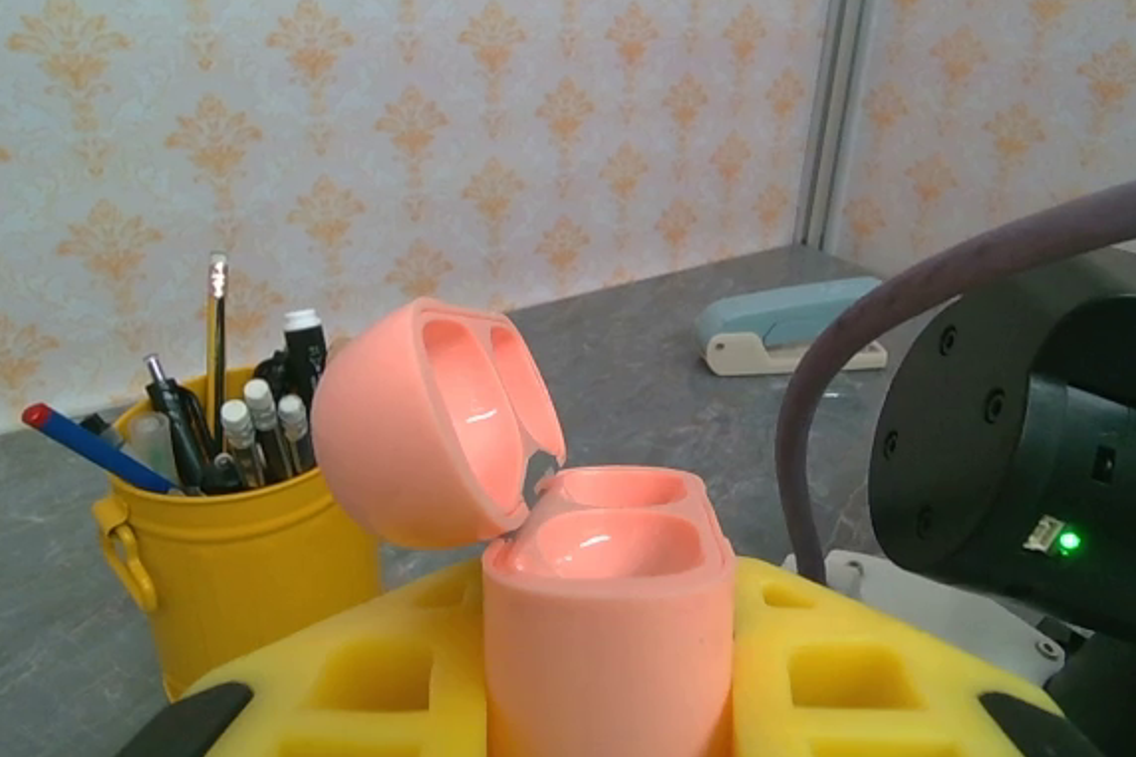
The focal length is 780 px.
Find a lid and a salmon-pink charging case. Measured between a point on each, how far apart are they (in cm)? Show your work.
Lid: pixel (433, 410), depth ≈ 5.8 cm
Salmon-pink charging case: pixel (600, 688), depth ≈ 5.7 cm
Difference in the image plane ≈ 2.4 cm
Depth difference = 5.8 - 5.7 = 0.1 cm
Total distance = √(difference in the image plane² + depth difference²) = √(2.4² + 0.1²) = 2.4 cm
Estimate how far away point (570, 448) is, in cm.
49.4
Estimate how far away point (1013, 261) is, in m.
0.11
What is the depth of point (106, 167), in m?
0.49
